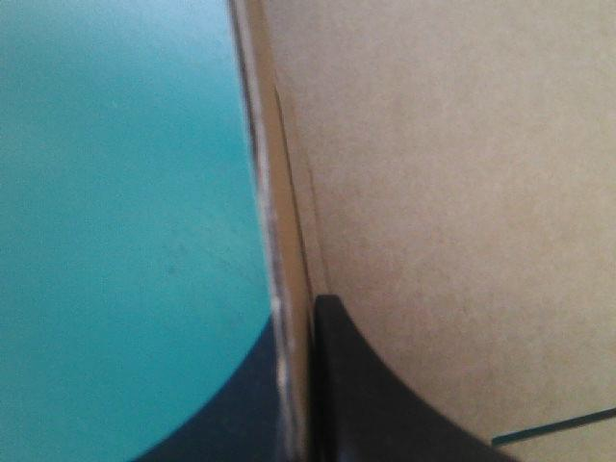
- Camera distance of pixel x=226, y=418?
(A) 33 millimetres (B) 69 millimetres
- B
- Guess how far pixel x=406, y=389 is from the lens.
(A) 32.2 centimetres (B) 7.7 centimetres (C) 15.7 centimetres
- B
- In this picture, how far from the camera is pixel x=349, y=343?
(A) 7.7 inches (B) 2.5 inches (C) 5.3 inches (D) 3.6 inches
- D
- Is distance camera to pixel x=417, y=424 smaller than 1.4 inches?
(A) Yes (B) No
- B
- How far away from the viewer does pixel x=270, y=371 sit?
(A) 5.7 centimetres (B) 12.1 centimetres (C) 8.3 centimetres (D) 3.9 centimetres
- C
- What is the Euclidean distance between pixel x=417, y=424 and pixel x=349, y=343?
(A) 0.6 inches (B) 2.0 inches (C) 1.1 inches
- C
